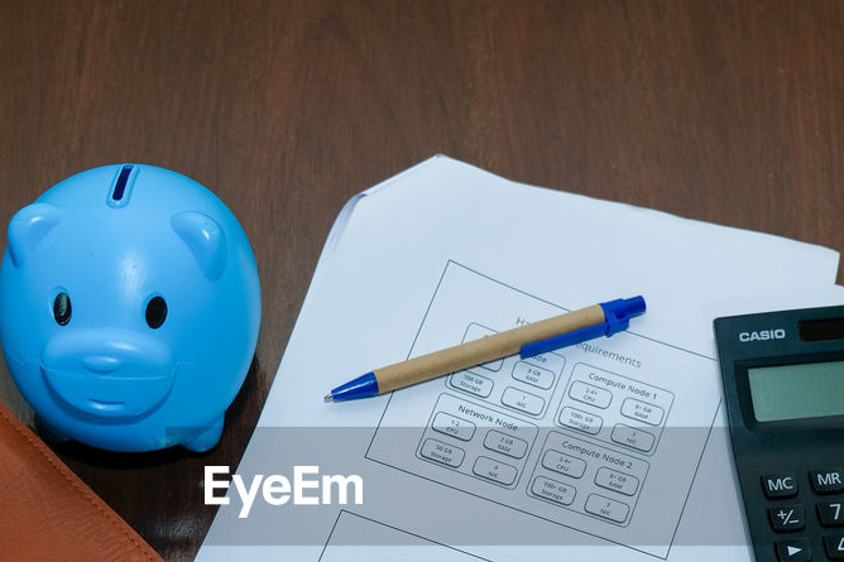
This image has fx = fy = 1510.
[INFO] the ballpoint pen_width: 1.0 cm
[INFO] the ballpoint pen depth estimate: 61.3 cm
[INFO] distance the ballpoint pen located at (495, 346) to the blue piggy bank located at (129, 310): 15.9 cm
